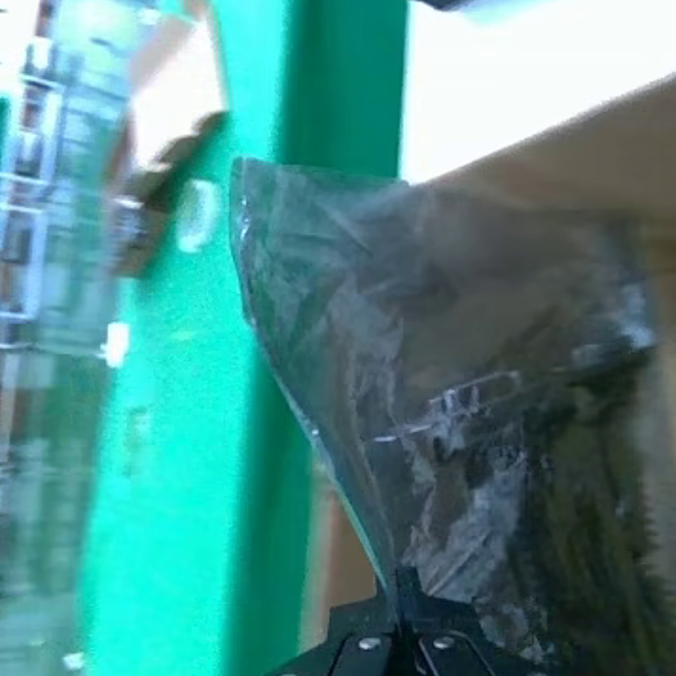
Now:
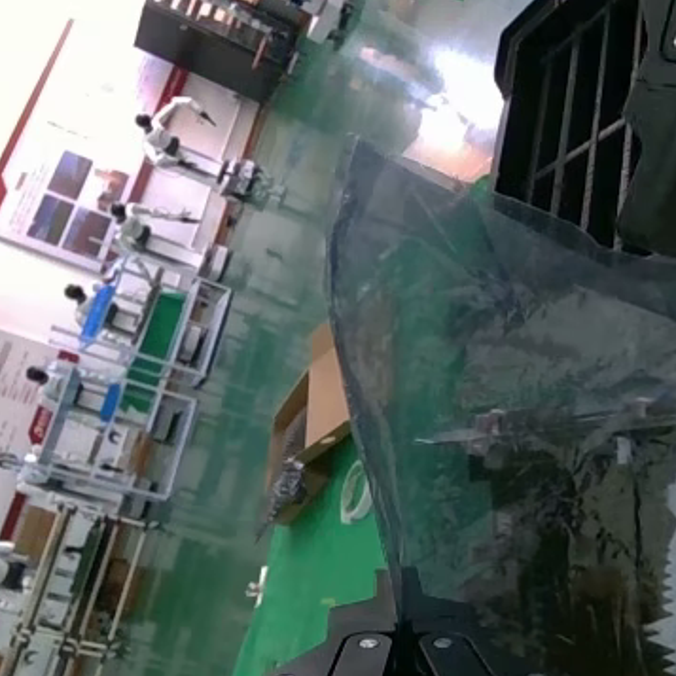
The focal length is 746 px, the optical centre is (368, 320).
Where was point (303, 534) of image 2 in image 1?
[151, 279]
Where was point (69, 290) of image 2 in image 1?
out of view
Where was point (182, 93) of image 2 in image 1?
out of view
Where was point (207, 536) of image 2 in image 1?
[81, 350]
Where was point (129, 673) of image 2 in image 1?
[27, 488]
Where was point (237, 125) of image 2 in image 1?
out of view
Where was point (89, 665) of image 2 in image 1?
out of view
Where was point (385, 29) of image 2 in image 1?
out of view
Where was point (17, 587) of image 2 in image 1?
out of view
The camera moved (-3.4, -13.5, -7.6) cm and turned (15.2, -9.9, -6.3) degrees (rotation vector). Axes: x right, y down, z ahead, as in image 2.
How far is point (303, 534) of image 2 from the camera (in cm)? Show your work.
Same point in image 1: (151, 279)
Lens distortion: small
Corrected for the turn = (151, 279) rotated by (-15.2, 9.9, 6.3) degrees = (278, 461)
Shift in y = 461 - 534 = -73 px
Pixels from centre = 461 - 320 = 141 px
Depth = (focal length × move down - pixels from centre × move ahead) / shift = (746 × (-13.5) - 141 × (-7.6)) / (-73) = (-10071 - (-1071.6)) / (-73) = -8999.4 / (-73) = 123.3 cm
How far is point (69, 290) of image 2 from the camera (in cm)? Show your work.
Same point in image 1: out of view, so can't triangulate
Estimated depth ≈ 702.6 cm
